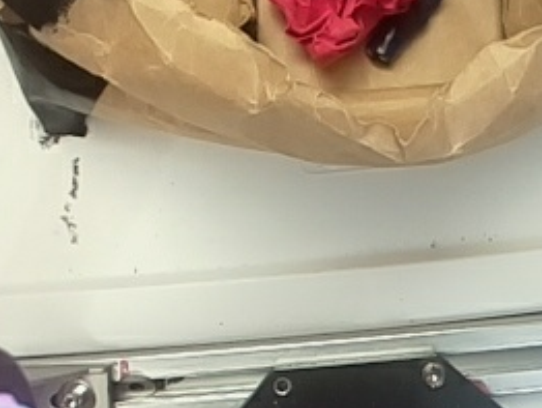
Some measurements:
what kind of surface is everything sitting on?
white surface with some dark marks
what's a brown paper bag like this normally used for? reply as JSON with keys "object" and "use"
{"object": "brown paper bag", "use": "holding or carrying items"}
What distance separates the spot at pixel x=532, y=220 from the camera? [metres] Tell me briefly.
0.280 metres, roughly.
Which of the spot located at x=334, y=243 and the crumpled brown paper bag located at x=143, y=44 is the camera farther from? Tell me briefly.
Farther: the spot located at x=334, y=243
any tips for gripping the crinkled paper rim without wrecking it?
pinch gently, don't pull hard
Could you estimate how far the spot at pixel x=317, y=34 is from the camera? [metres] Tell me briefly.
Somewhere near 0.259 metres.
